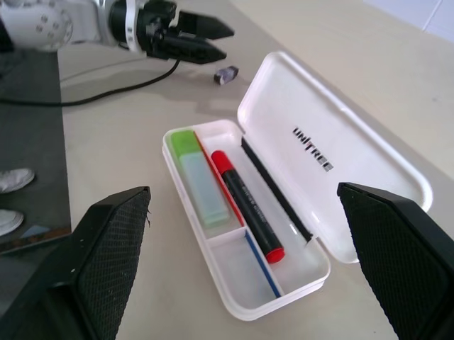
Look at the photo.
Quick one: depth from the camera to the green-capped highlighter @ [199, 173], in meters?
0.268 meters, roughly.
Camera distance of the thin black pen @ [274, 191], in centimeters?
About 26.9 centimeters.
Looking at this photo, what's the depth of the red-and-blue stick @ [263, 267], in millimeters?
Estimated at 218 millimeters.
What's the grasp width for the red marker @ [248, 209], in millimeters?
Roughly 16 millimeters.
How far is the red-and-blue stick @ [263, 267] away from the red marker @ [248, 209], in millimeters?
approx 50 millimeters
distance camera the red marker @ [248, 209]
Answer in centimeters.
24.4 centimeters from the camera.
